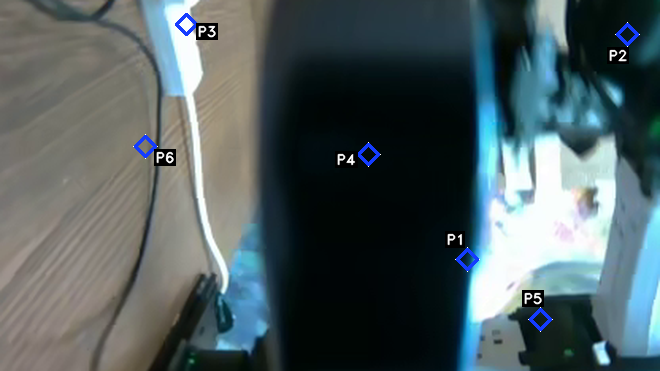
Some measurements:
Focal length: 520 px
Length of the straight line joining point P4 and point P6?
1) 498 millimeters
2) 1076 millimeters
1
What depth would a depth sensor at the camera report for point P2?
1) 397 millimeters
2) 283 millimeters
2
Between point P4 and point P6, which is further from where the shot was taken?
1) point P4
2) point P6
2
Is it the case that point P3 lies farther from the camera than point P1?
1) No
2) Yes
2
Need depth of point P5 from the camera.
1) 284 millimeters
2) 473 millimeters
2
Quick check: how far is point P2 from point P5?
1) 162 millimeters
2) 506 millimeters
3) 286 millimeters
3
